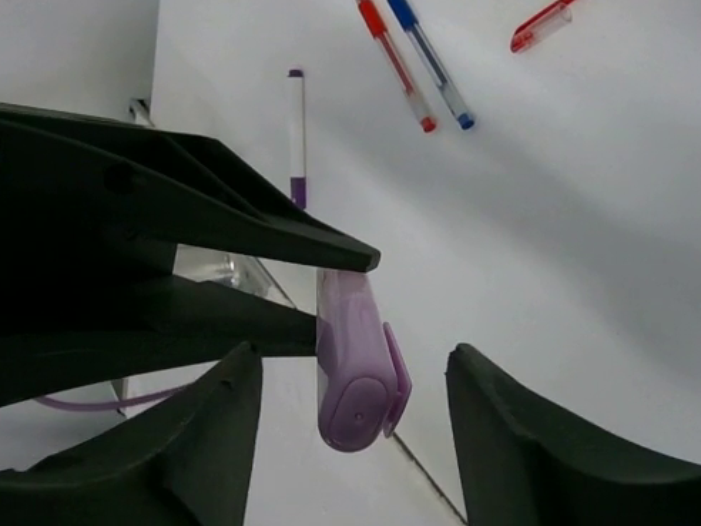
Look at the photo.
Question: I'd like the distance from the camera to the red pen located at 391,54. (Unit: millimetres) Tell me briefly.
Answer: 395 mm or so.

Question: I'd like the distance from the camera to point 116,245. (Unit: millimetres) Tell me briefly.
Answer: 183 mm or so.

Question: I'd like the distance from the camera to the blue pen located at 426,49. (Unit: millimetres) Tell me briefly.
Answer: 370 mm or so.

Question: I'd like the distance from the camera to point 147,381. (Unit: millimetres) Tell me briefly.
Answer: 941 mm or so.

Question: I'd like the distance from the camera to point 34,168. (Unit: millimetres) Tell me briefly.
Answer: 131 mm or so.

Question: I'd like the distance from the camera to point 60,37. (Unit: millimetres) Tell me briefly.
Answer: 745 mm or so.

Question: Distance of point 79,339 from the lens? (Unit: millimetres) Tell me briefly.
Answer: Close to 149 mm.

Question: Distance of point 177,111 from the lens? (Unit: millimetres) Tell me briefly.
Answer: 711 mm, roughly.

